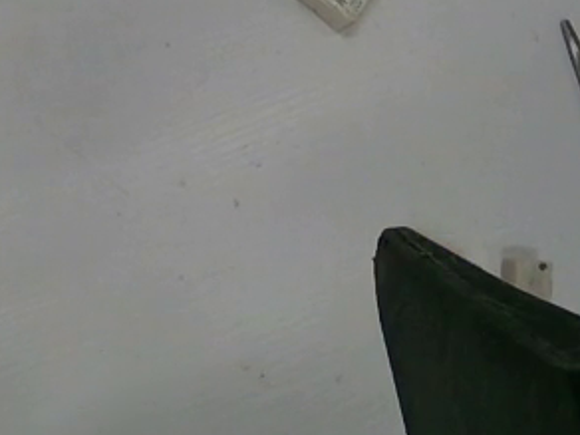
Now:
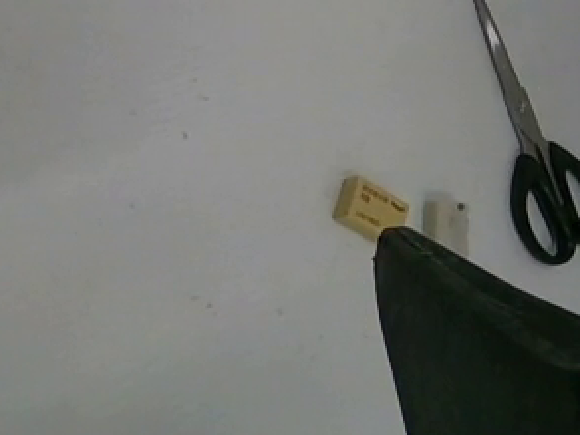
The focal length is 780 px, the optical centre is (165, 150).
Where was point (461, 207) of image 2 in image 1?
[544, 267]
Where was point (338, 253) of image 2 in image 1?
hidden
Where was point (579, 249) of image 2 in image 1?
out of view
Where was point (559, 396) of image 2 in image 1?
on the gripper
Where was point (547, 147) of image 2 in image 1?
out of view
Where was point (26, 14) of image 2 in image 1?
[73, 93]
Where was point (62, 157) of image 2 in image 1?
[110, 233]
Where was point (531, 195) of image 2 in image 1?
out of view
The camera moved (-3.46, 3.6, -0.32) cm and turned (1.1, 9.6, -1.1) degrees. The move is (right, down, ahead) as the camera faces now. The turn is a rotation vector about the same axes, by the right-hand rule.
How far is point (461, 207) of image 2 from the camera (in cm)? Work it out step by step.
Same point in image 1: (544, 267)
Lens distortion: small
With the camera's turn undone = (544, 267) rotated by (-1.1, -9.6, 1.1) degrees = (392, 280)
Parallax in y = 280 - 207 = 73 px
Pixels from centre = 280 - 150 = 130 px
Depth = (focal length * move down - pixels from centre * move ahead) / parallax = (780 * 3.6 - 130 * (-0.32)) / 73 = (2808 - (-41.6)) / 73 = 2849.6 / 73 = 39.0 cm
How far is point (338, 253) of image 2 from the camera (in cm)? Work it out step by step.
Same point in image 1: hidden, so can't triangulate
Depth by eye ~ 36.1 cm
